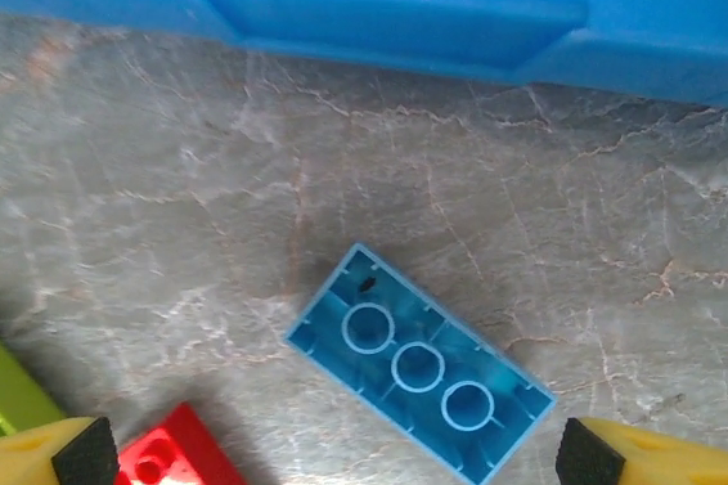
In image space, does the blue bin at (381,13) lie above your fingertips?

yes

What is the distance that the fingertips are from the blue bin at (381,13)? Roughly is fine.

about 8cm

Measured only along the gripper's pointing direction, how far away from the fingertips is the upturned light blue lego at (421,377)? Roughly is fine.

about 4cm

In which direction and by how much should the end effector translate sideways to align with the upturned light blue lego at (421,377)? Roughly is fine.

right by 2cm

